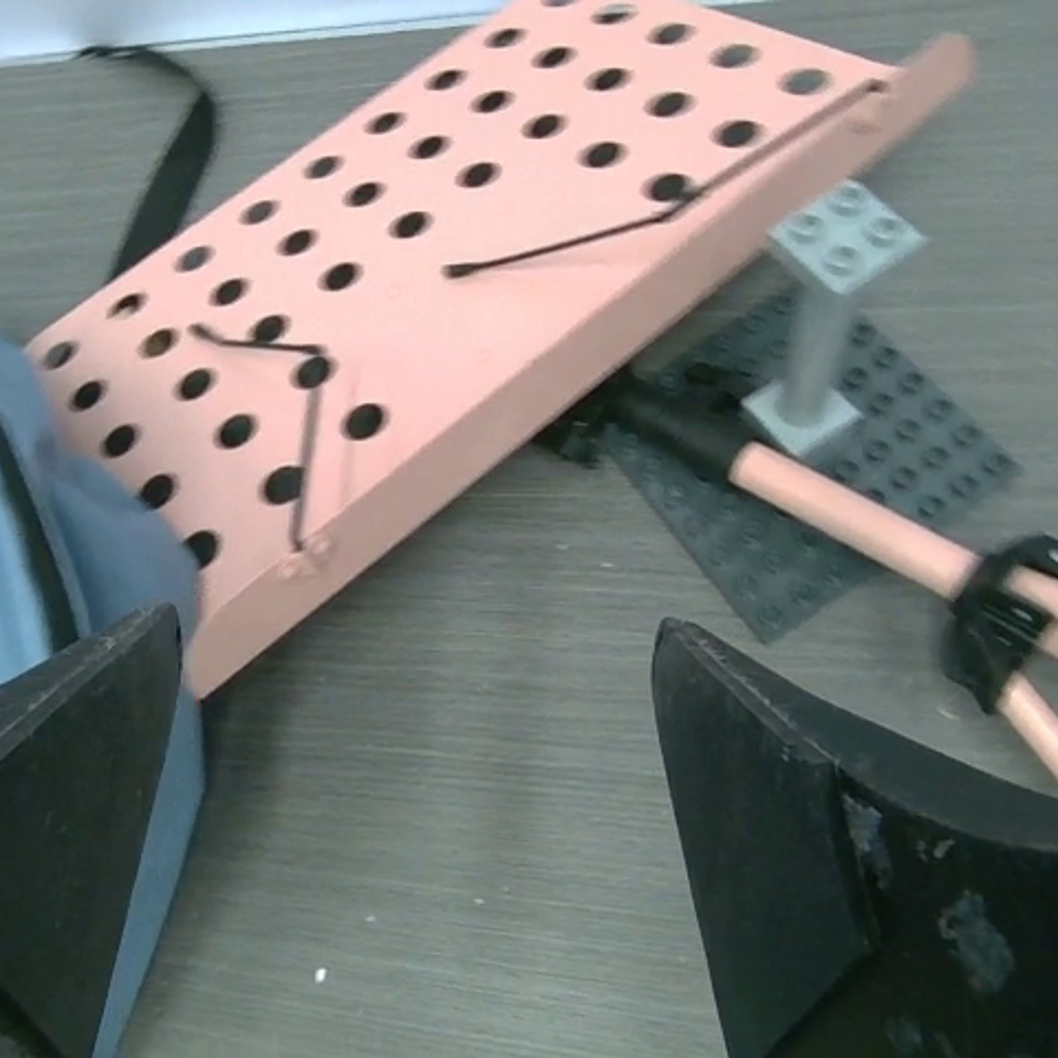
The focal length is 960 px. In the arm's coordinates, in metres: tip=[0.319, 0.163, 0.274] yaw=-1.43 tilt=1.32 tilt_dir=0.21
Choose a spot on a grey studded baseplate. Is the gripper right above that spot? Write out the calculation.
Grey studded baseplate: at (900, 444)
Spot straight below the gripper: (577, 841)
Offset right in the image ≈ 0.146 m
Offset up in the image ≈ 0.155 m
Image right, in the arm's axes = (cos(yaw), sin(yaw)) = (cos(-1.43), sin(-1.43)) = (0.140, -0.990)
Image up, in the arm's axes = (-sin(yaw), cos(yaw)) = (0.990, 0.140)
Move = offset right × image right + offset up × image up = 0.146 × (0.140, -0.990) + 0.155 × (0.990, 0.140) = (0.174, -0.123) m
Goal = tip + move = (0.319, 0.163) + (0.174, -0.123) = (0.493, 0.040) m
Distance to move = √(0.174² + (-0.123)²) = 0.213 m
Lined up (within 0.02 m)? 0.213 ≥ 0.02, so no
